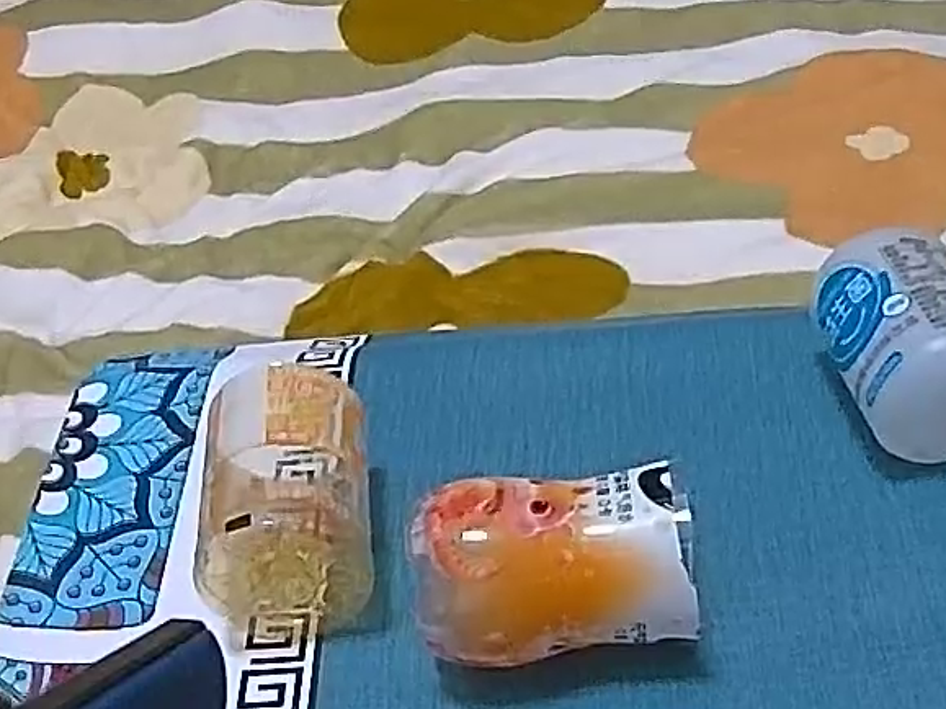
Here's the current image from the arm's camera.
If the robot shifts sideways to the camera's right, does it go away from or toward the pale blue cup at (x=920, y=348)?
Toward.
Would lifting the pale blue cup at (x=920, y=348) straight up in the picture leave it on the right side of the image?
Yes.
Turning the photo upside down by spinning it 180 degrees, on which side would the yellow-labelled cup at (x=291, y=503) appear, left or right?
Right.
